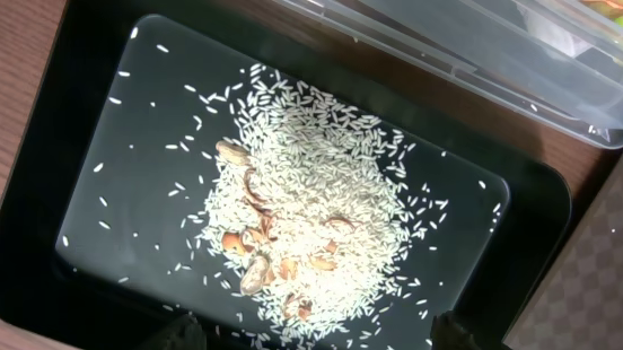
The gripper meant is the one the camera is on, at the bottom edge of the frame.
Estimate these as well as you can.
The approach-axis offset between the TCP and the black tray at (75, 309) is 9cm.
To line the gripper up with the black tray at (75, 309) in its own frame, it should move 14cm to the left and 7cm down.
